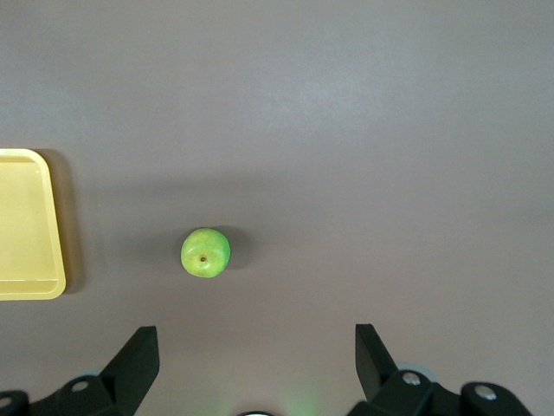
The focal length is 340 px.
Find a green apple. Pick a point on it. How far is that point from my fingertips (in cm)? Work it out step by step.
Where the fingertips would meet: pixel (256, 331), depth ≈ 16.4 cm
Green apple: pixel (204, 252), depth ≈ 53.6 cm
Ahead = object depth − fingertip depth = 53.6 − 16.4 = 37.2 cm
Right of the fingertips ≈ -10.8 cm
Down from the fingertips ≈ 0.9 cm
Straight-line distance = √(ahead² + right² + down²) = √(37.2² + (-10.8)² + 0.9²) = 38.7 cm
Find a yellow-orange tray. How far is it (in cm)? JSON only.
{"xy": [26, 224], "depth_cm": 58.6}
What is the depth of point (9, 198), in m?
0.575
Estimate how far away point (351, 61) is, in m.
0.537
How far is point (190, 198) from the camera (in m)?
0.583
